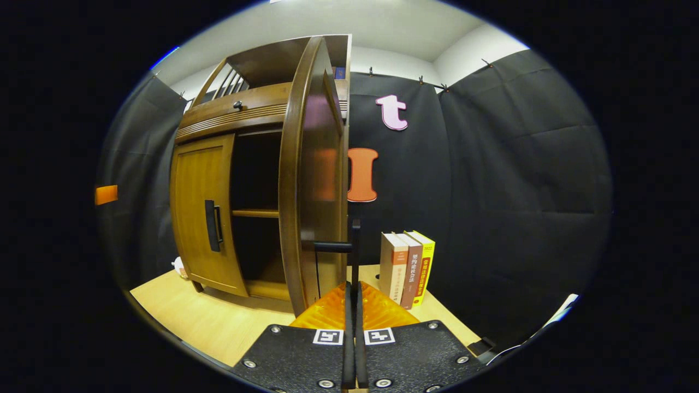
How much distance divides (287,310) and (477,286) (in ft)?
3.083

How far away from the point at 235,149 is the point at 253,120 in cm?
10.2

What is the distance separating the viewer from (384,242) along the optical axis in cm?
60.2

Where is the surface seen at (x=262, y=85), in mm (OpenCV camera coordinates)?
(-514, -764, 711)

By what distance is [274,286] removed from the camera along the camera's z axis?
45.5 centimetres

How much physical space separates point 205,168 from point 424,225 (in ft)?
3.513

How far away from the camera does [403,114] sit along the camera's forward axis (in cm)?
96.2

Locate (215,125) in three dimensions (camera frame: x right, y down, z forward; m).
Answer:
(-0.372, -0.235, 0.328)

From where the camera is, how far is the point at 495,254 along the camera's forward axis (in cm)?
61.2

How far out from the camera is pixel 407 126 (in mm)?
960

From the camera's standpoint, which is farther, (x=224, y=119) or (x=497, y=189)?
(x=497, y=189)

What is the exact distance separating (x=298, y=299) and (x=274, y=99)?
0.470 meters

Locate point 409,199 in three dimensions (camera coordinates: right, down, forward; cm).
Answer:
(33.5, -0.7, 96.5)

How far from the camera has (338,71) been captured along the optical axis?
0.578m

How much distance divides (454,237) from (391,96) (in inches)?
43.35

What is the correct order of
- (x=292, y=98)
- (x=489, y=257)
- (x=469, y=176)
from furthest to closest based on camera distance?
(x=469, y=176), (x=489, y=257), (x=292, y=98)

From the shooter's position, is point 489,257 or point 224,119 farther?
point 489,257

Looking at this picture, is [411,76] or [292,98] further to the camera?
[411,76]

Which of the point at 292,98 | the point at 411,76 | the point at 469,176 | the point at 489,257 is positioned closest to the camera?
the point at 292,98

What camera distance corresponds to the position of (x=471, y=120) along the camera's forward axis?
30.92 inches

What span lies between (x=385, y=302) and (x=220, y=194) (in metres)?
0.452

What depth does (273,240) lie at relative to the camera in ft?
2.537

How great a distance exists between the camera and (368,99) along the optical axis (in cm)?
94.5
